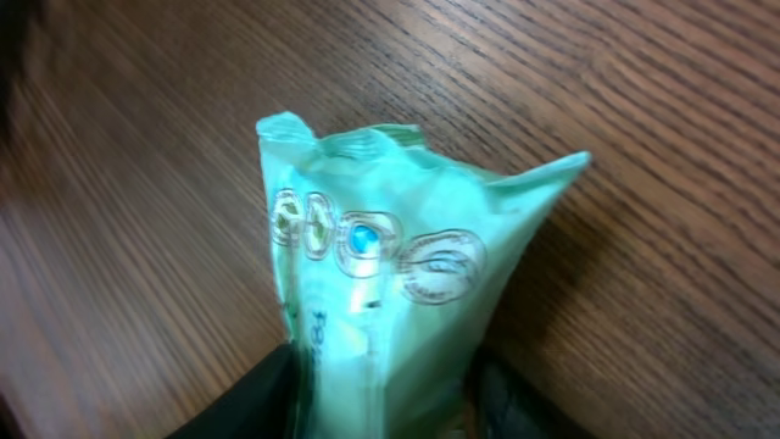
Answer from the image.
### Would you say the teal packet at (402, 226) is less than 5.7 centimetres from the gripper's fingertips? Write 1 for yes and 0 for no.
1

